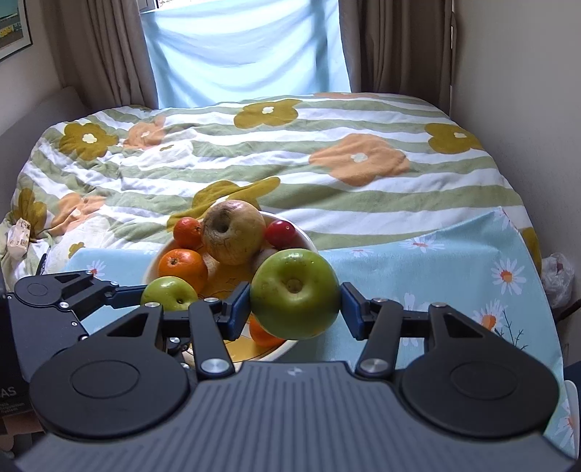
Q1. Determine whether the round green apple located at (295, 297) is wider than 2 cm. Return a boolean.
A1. True

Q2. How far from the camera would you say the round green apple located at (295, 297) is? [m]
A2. It's about 0.117 m away.

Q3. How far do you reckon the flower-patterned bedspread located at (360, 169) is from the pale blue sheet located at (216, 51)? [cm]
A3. Estimated: 111.7 cm.

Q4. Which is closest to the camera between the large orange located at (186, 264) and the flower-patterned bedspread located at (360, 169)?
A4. The closer one is the large orange.

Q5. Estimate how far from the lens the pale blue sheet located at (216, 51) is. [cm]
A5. Depth: 122.1 cm.

